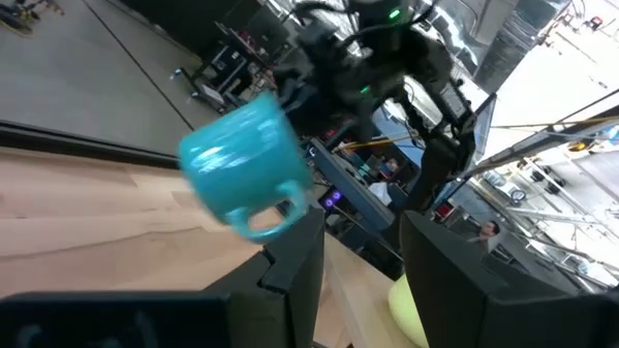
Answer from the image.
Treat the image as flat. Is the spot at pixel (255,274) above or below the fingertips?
below

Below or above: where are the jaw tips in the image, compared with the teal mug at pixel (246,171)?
below

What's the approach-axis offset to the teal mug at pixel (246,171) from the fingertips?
15.4 centimetres

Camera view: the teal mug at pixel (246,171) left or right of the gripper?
left

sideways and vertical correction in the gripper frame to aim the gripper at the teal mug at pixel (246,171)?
left 8.0 centimetres; down 4.1 centimetres

